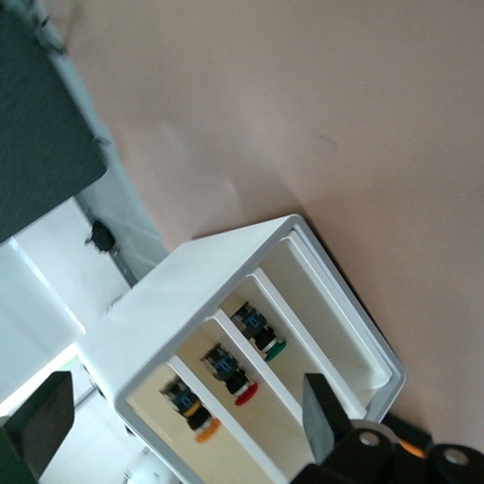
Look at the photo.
To line up with the red-capped button located at x=229, y=374, the gripper must shift right.
To be in line with the drawer located at x=230, y=461, the fingertips should slide 3.1 cm right.
To be level with the drawer located at x=230, y=461, the gripper must still advance 28.7 cm.
In the gripper's frame, the drawer located at x=230, y=461 sits relative to its pointing line, up or down, at 22.4 cm down.
